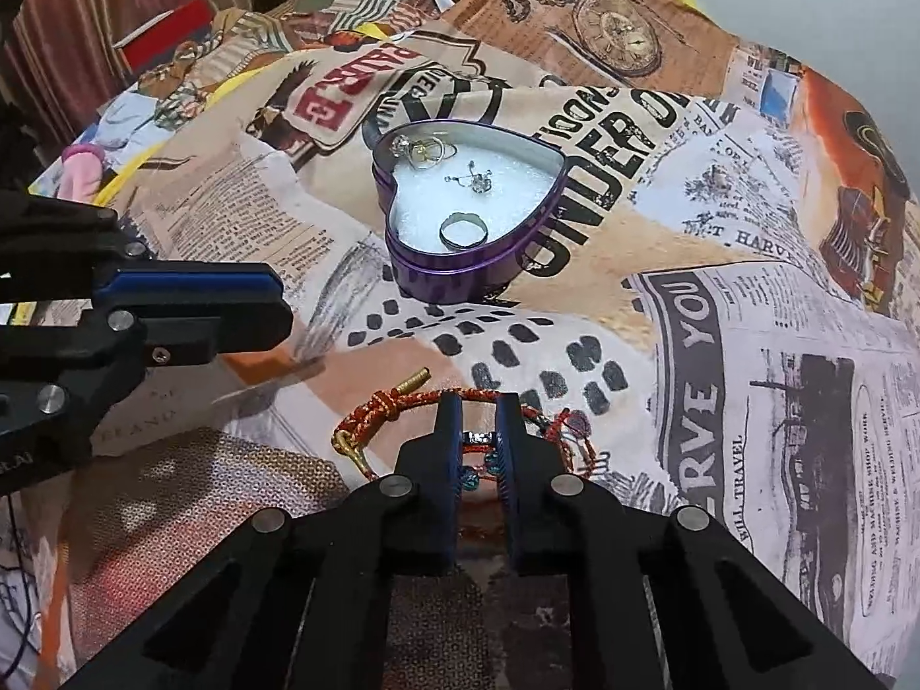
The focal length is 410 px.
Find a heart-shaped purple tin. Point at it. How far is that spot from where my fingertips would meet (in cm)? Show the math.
Where the fingertips would meet: at (474, 418), depth ~ 12.9 cm
Heart-shaped purple tin: at (457, 277), depth ~ 17.5 cm
Forward = object depth - fingertip depth = 17.5 - 12.9 = 4.6 cm
Right of the fingertips ~ -0.7 cm
Down from the fingertips ~ -4.9 cm
Straight-line distance = sqrt(forward**2 + right**2 + down**2) = sqrt(4.6**2 + (-0.7)**2 + (-4.9)**2) = 6.8 cm
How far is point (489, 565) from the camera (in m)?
0.096
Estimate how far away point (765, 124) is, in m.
0.280
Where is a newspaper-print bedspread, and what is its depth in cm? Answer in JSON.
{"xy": [724, 295], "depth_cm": 15.2}
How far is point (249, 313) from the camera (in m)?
0.096
